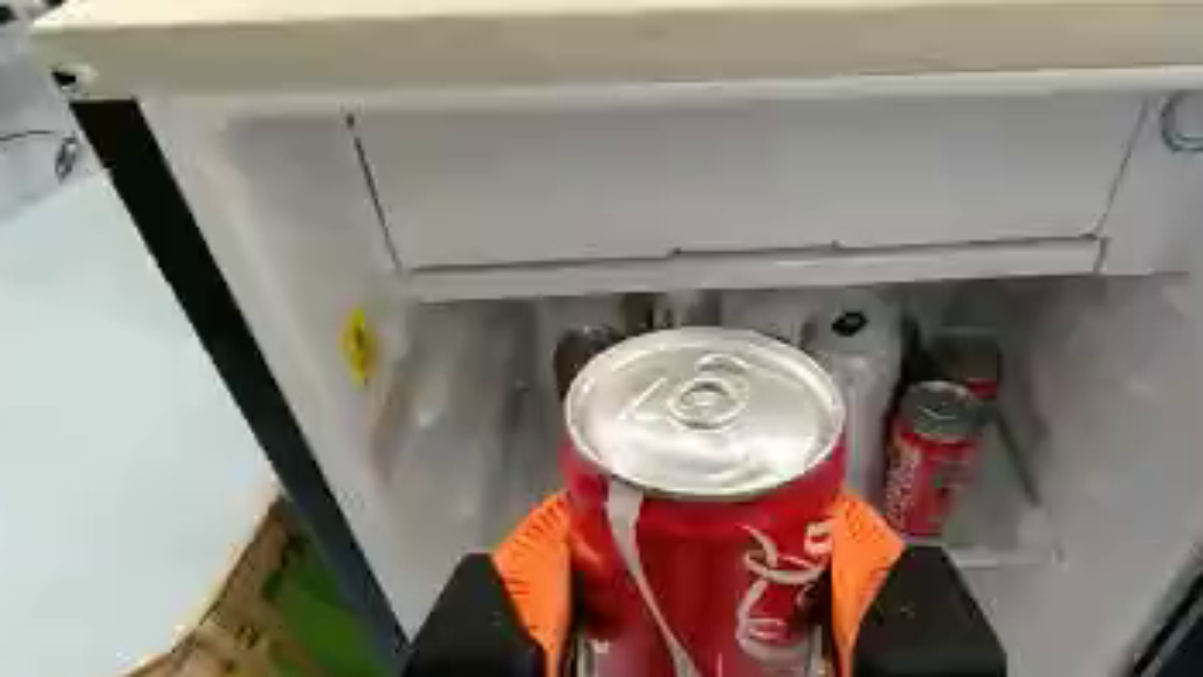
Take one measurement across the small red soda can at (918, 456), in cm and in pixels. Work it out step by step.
Actual size ≈ 5.1 cm
Edge pixels: (889, 449), (969, 469)
Size in the image = √((969 - 889)² + (469 - 449)²) = 82 px
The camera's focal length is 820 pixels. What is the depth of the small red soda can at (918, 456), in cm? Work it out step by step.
Depth = focal length · actual size / size in the image = 820 · 5.1 / 82 = 51.0 cm
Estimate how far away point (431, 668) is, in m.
0.126
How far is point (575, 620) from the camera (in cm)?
17.3
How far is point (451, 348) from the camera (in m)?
0.468
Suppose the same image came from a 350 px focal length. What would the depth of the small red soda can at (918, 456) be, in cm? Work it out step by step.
Depth = focal length · actual size / size in the image = 350 · 5.1 / 82 = 21.8 cm
